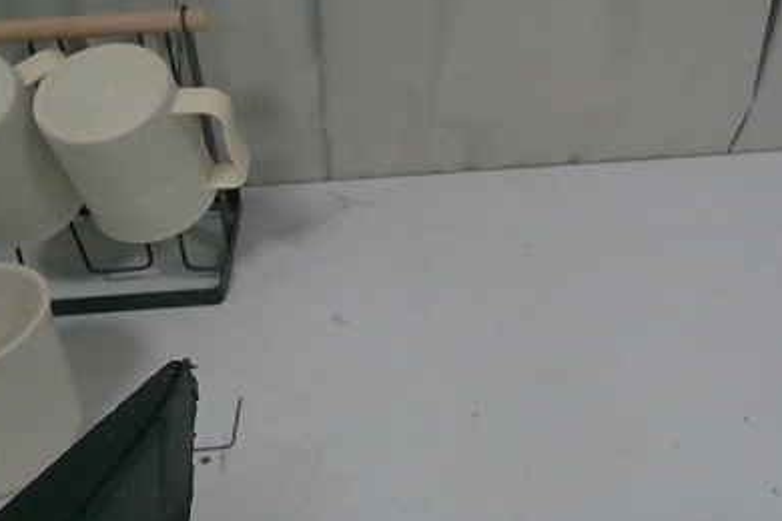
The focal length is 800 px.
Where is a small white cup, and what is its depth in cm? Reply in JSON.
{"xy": [117, 121], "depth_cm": 42.7}
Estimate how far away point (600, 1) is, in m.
0.579
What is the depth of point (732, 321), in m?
0.509
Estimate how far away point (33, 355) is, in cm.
37.6
